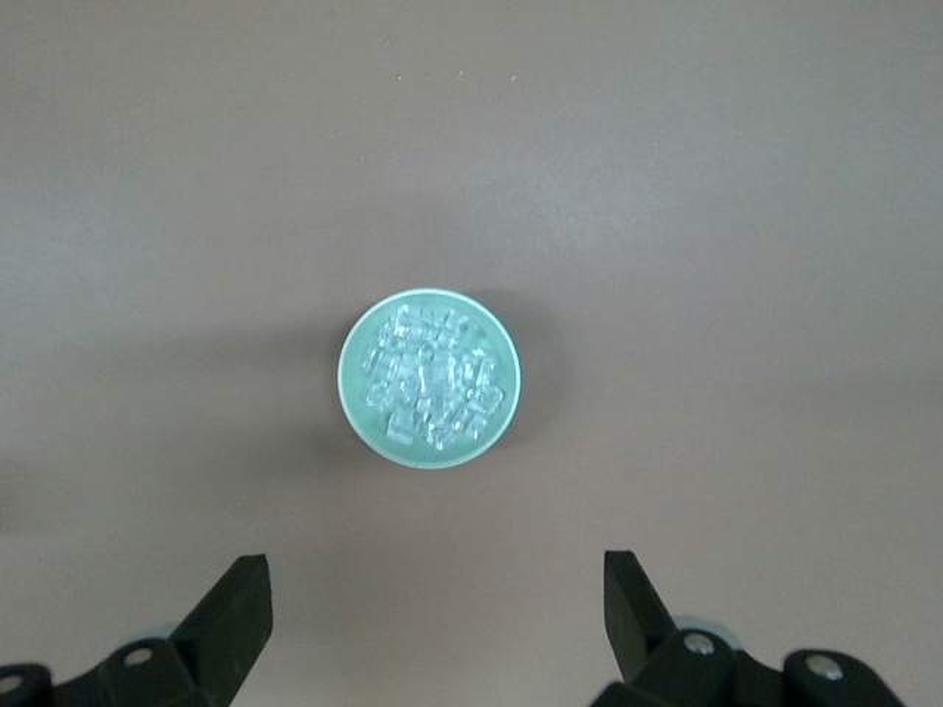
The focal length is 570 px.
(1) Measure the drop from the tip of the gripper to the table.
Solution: about 31.3 cm
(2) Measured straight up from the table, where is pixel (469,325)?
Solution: about 1.8 cm
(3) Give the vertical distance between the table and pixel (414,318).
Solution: about 2.4 cm
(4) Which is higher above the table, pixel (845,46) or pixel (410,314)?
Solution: pixel (410,314)
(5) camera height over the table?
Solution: about 46.4 cm
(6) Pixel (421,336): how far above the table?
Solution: about 2.3 cm
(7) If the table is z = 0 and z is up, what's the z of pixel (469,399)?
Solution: about 2.9 cm
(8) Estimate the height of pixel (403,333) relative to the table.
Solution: about 2.4 cm
